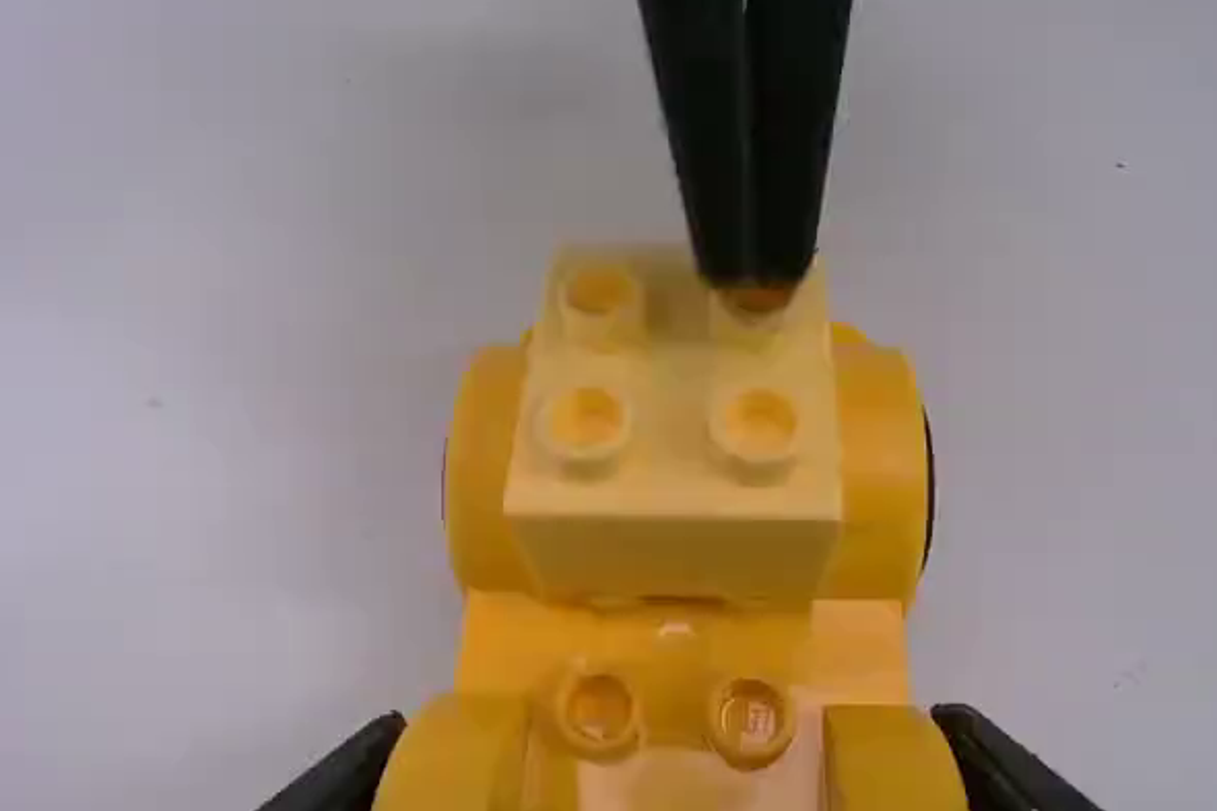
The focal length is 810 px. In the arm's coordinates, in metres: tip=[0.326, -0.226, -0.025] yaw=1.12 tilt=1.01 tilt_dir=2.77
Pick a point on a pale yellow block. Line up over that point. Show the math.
Pale yellow block: pixel (673, 481)
Going straight down, the gripper lands at: (673, 754)
Offset right in the picture ≈ 0.004 m
Offset up in the picture ≈ 0.020 m
Picture right, in the arm's axes = (cos(yaw), sin(yaw)) = (cos(1.12), sin(1.12)) = (0.436, 0.900)
Picture up, in the arm's axes = (-sin(yaw), cos(yaw)) = (-0.900, 0.436)
Move = offset right × picture right + offset up × picture up = 0.004 × (0.436, 0.900) + 0.020 × (-0.900, 0.436) = (-0.016, 0.012) m
New position = tip + move = (0.326, -0.226) + (-0.016, 0.012) = (0.310, -0.214) m
Length of the move = √((-0.016)² + 0.012²) = 0.02000 m
Lined up already (within 0.02 m)? 0.02000 ≥ 0.02, so no
